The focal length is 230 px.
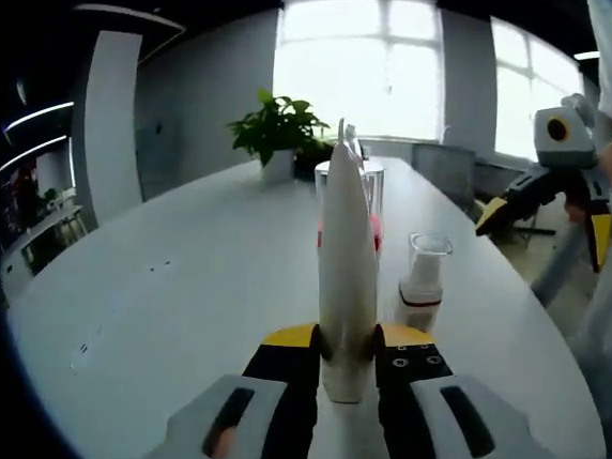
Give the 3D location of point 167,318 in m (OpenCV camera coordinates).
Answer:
(-0.181, 0.110, 0.233)

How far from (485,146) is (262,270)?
237.6 centimetres

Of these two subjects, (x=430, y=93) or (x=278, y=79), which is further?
(x=278, y=79)

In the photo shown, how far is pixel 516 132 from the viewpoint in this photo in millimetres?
1418

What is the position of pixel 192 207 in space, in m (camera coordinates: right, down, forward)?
(-0.370, -0.070, 0.662)

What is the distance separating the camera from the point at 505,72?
1184 mm

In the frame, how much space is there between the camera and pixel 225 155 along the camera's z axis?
2244mm

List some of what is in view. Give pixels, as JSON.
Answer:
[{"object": "pump bottle", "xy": [373, 207]}]

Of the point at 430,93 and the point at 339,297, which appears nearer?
the point at 339,297

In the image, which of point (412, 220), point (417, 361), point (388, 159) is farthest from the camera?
point (388, 159)

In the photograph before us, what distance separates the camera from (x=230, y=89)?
1.95 meters

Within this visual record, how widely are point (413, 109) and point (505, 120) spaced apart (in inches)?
41.13

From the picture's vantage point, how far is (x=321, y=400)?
14.5cm

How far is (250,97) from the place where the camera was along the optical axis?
1.95m

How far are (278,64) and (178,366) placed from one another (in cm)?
245.5

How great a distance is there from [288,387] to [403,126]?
2.28m

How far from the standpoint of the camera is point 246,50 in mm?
1757

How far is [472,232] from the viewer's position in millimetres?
382
